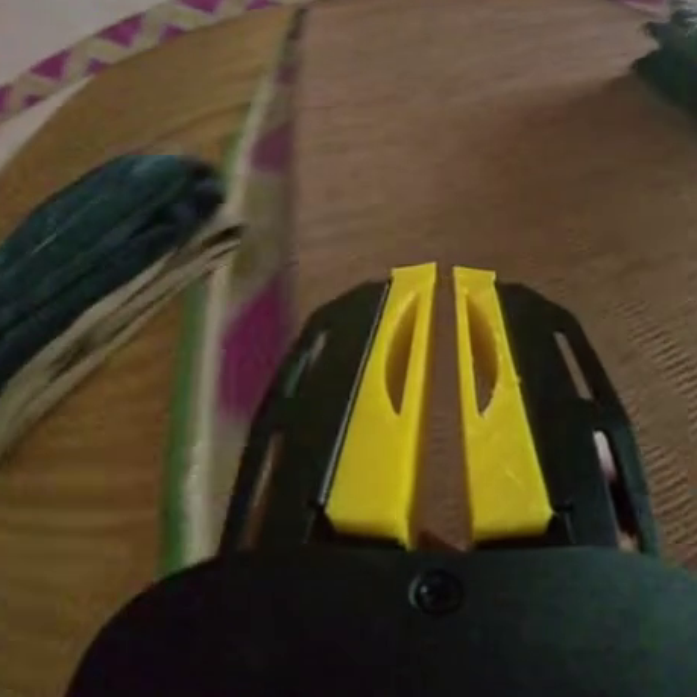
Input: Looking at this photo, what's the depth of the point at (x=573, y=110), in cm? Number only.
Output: 53
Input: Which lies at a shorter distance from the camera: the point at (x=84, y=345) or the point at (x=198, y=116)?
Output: point at (x=84, y=345)
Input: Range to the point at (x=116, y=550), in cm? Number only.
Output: 33
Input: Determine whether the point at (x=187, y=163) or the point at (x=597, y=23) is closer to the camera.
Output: point at (x=187, y=163)
